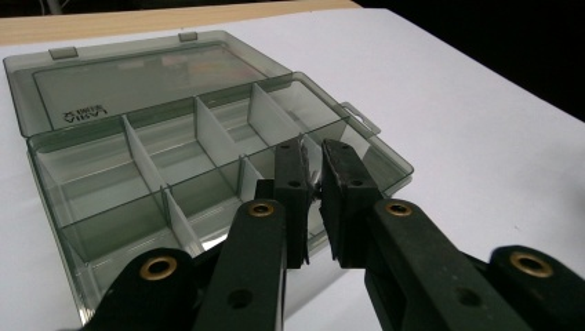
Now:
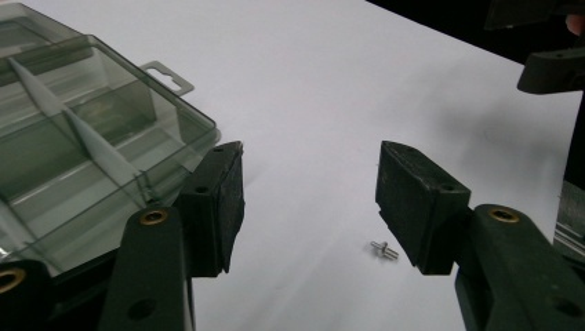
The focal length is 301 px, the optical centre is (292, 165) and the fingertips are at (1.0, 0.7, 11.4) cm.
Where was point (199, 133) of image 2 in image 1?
[394, 176]
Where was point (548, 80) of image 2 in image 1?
out of view
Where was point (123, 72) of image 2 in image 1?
[324, 107]
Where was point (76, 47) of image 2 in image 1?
[287, 81]
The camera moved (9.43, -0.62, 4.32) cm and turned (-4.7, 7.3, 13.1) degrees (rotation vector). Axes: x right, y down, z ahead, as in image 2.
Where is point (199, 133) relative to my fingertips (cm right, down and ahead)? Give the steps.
Same point in image 1: (394, 176)
Lens distortion: small
Corrected for the turn = (394, 176) rotated by (4.7, -7.3, -13.1) degrees = (350, 133)
Disparity in x = 350 − 199 = 151 px
Pixels from centre = 350 − 292 = 58 px
Depth = (focal length × move right − pixels from centre × move ahead) / disparity = (301 × 9.43 − 58 × 4.32) / 151 = (2838.43 − 250.56) / 151 = 2587.87 / 151 = 17.1 cm
Right of the camera = (x − centre x) × depth / focal length = (199 − 292) × 17.1 / 301 = -5.3 cm
Down from the camera = (y − centre y) × depth / focal length = (133 − 165) × 17.1 / 301 = -1.8 cm
From the fingertips = (right, down, depth) − fingertips = (-5.3, -1.8, 17.1) − (1.0, 0.7, 11.4) = (-6.3, -2.5, 5.7) cm
Between the fingers? no
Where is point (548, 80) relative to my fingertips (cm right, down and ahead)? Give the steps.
Same point in image 1: out of view, so can't triangulate
Estimated depth ≈ 16.3 cm
Right of the camera ≈ 14.0 cm
Down from the camera ≈ -4.7 cm
From the fingertips = (right, down, depth) − fingertips = (14.0, -4.7, 16.3) − (1.0, 0.7, 11.4) = (13.0, -5.4, 4.9) cm
Between the fingers? no
